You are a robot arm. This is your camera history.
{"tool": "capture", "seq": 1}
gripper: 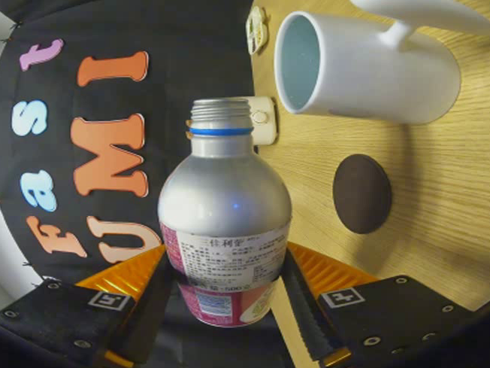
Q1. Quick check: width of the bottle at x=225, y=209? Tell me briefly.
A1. I'd estimate 61 millimeters.

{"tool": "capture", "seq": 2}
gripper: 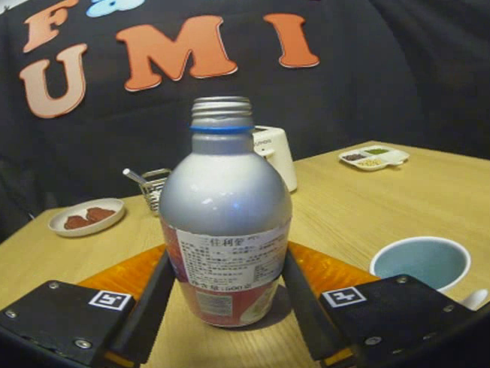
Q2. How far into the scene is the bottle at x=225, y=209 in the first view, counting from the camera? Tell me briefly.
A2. It's roughly 94 millimeters from the lens.

